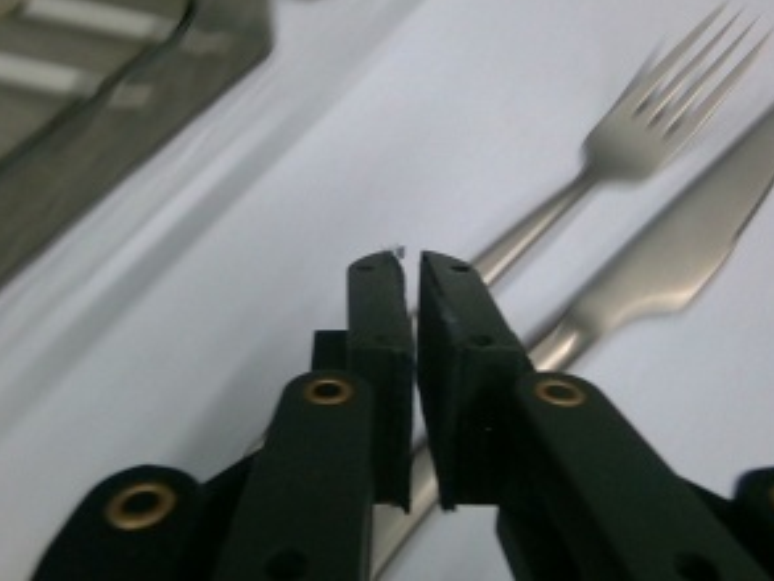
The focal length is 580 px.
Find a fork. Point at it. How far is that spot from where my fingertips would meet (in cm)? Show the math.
Where the fingertips would meet: at (405, 302), depth ≈ 11.4 cm
Fork: at (653, 120), depth ≈ 18.4 cm
Ahead = object depth - fingertip depth = 18.4 - 11.4 = 7.0 cm
Right of the fingertips ≈ 8.6 cm
Down from the fingertips ≈ -5.4 cm
Distance = sqrt(ahead^2 + right^2 + down^2) = sqrt(7.0^2 + 8.6^2 + (-5.4)^2) = 12.3 cm
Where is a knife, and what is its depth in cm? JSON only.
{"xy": [653, 278], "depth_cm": 15.8}
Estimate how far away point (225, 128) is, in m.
0.182
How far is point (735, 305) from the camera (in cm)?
15.5
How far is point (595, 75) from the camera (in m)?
0.193
